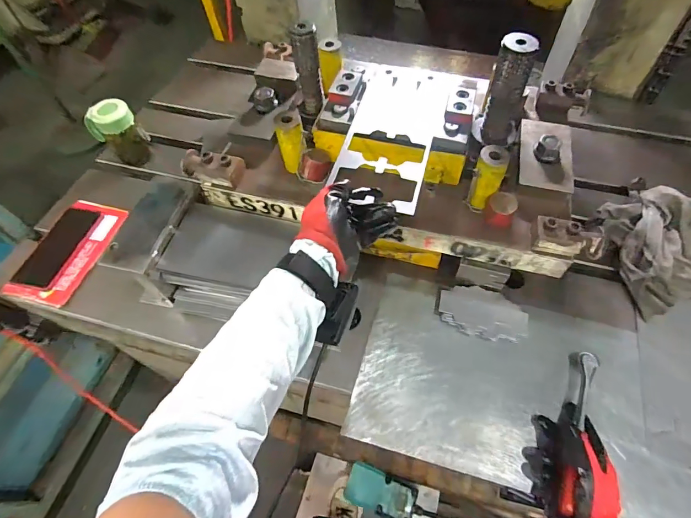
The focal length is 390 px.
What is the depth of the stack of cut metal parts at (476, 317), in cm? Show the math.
Edge pixels: (436, 301), (528, 325)
Real span ≈ 15.0 cm
Span in the image = √((528 − 436)² + (325 − 301)²) = 95 px
Depth = focal length × real span / span in the image = 390 × 15.0 / 95 = 61.6 cm
